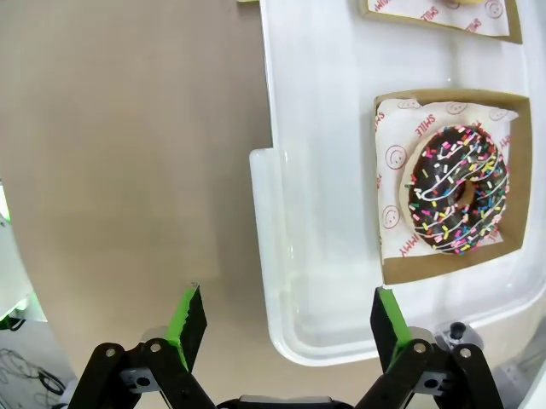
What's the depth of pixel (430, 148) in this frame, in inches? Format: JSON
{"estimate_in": 7.2}
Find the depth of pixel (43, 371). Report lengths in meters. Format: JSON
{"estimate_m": 1.431}
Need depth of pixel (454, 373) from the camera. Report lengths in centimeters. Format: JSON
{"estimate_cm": 8.4}
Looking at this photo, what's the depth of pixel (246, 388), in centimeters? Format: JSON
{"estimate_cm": 28.4}
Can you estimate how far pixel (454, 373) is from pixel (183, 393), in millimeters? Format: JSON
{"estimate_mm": 90}
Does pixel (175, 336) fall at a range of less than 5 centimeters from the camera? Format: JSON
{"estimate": false}
